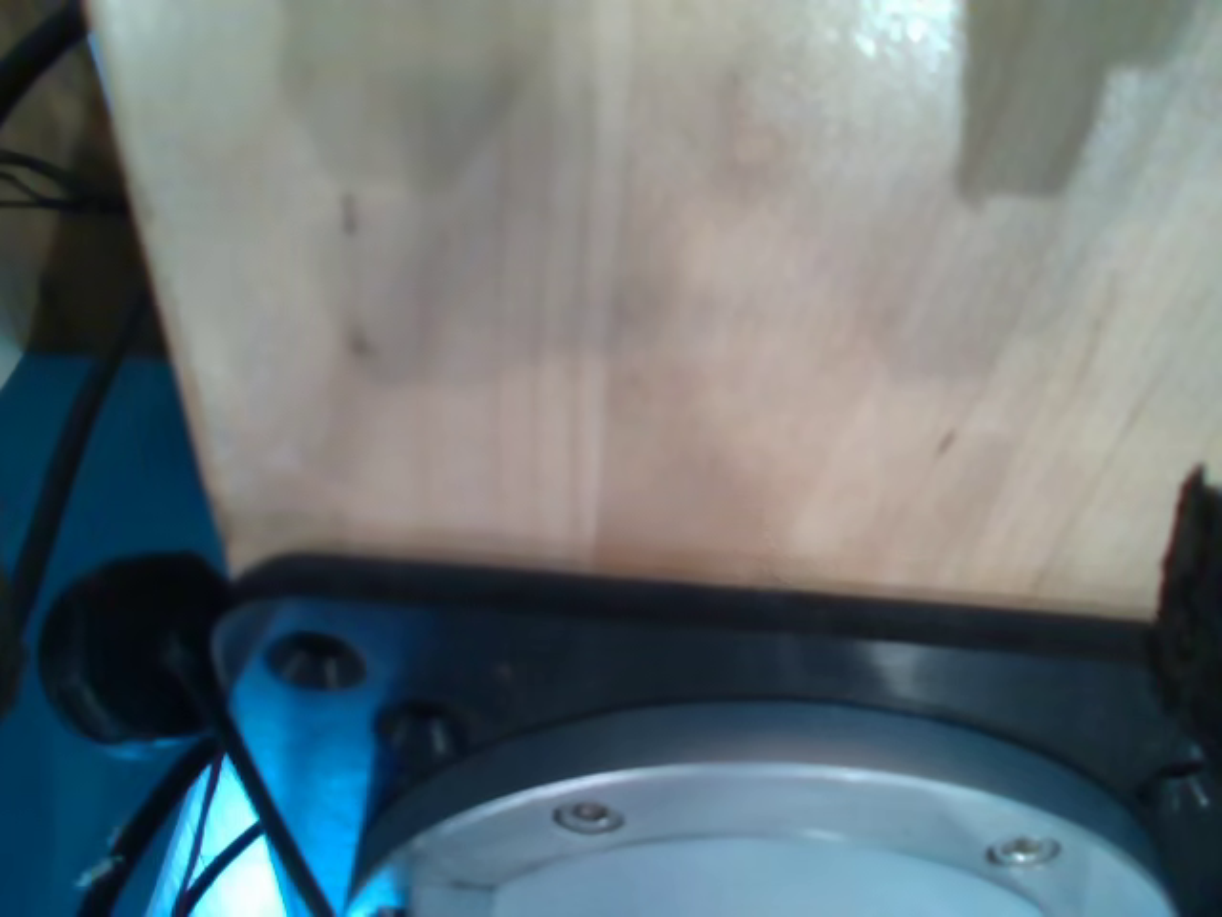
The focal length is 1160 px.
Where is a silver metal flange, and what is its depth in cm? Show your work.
Location: (778, 810)
Opposite edges: (386, 810), (1125, 810)
Size in pixels = 1125 - 386 = 739 px
True size: about 9.3 cm
Distance from the camera = focal length * true size / size in pixels = 1160 * 9.3 / 739 = 14.6 cm
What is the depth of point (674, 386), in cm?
11.2
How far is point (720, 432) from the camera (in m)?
0.115
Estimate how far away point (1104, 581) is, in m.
0.128
